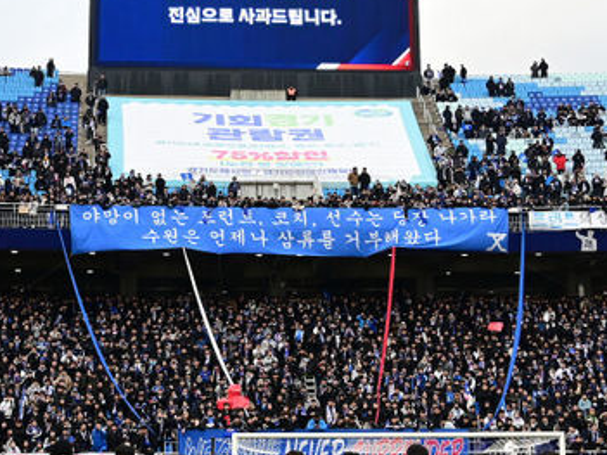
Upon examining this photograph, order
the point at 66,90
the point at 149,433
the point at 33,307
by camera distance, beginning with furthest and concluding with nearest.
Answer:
the point at 66,90
the point at 33,307
the point at 149,433

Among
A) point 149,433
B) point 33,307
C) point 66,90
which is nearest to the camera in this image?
point 149,433

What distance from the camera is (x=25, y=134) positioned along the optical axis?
44.2 metres

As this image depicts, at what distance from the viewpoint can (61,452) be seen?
37.0 feet

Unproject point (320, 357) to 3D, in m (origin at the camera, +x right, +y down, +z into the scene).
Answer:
(0.49, 3.81, 36.41)

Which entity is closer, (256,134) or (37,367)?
(37,367)

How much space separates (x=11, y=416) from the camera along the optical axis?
32.7 meters

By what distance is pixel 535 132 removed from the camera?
1836 inches

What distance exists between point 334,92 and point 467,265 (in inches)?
389

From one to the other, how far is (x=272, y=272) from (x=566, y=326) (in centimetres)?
939

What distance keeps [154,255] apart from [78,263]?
9.01 ft

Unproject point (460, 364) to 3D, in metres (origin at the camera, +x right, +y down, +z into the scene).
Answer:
(4.59, 4.01, 36.54)

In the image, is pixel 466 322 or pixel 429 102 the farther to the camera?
pixel 429 102

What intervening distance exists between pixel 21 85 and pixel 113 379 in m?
17.6

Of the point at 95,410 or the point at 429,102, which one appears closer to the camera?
the point at 95,410

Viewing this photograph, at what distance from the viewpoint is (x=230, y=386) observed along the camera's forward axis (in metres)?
32.6

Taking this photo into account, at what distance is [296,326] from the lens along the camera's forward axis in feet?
125

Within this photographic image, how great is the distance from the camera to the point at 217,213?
119 ft

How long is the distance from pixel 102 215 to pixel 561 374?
547 inches

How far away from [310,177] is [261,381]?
10409mm

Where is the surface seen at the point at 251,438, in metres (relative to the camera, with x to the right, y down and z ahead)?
(-1.04, 4.17, 24.41)

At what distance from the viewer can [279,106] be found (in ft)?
152

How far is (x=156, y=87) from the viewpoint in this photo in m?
46.4
